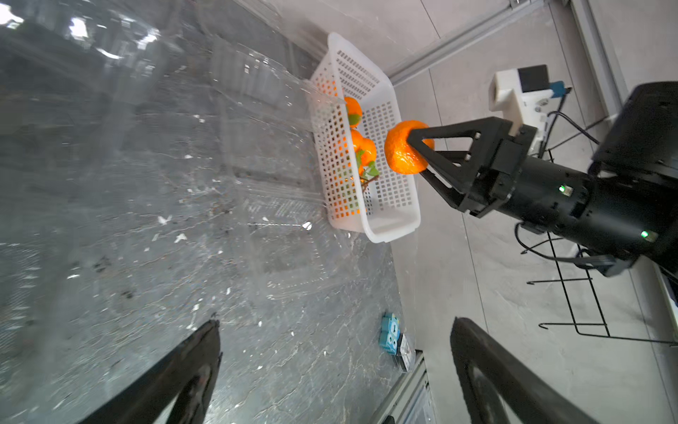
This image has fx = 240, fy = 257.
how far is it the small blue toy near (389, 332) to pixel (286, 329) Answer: ~0.275 metres
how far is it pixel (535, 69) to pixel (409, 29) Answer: ~0.400 metres
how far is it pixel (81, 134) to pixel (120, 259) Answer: ~0.111 metres
